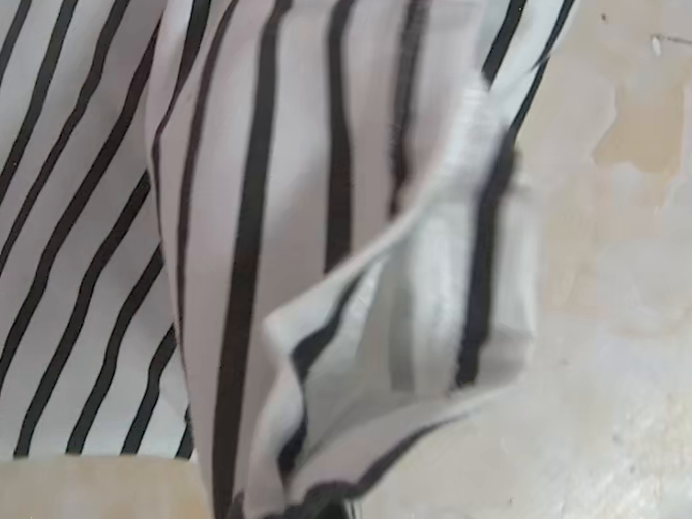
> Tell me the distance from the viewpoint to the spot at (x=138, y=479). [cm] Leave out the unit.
26.1
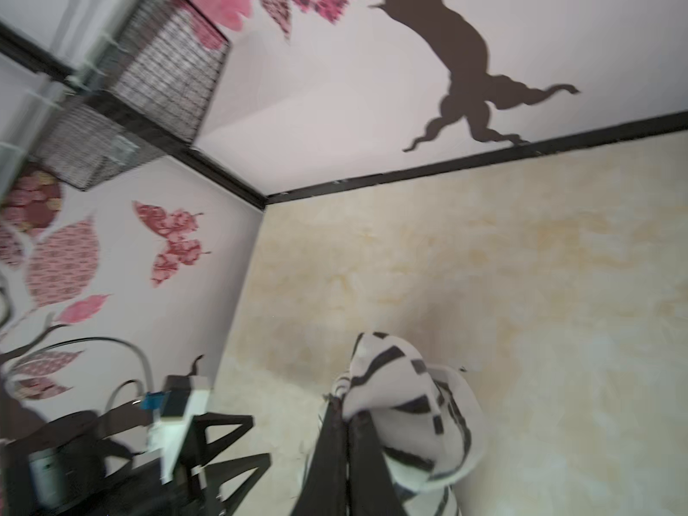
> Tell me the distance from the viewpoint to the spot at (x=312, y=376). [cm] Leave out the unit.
52.3
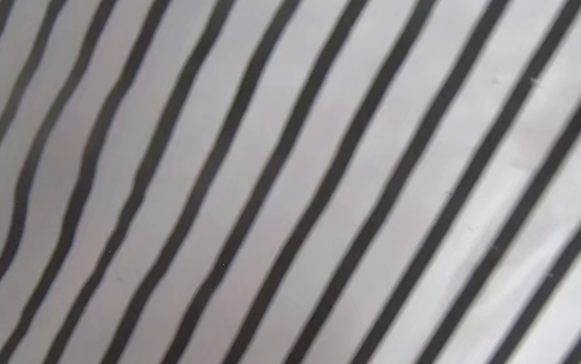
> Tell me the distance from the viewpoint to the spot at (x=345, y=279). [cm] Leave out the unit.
15.5
